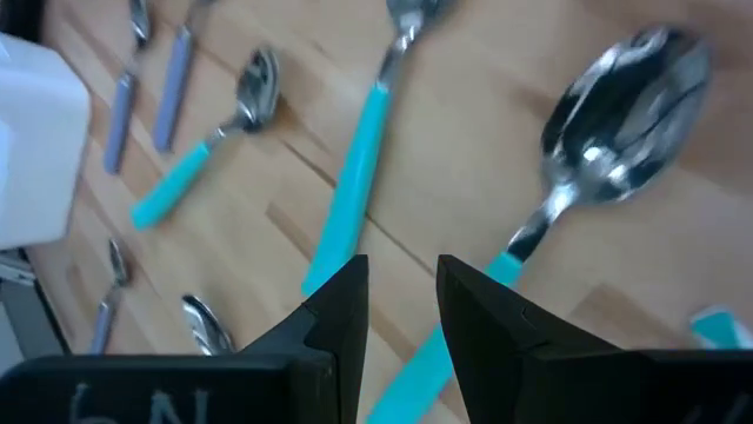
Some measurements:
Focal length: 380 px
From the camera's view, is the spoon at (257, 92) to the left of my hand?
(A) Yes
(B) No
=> A
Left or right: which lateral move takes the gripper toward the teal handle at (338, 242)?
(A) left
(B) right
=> A
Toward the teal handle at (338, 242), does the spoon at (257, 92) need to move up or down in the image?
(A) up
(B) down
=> B
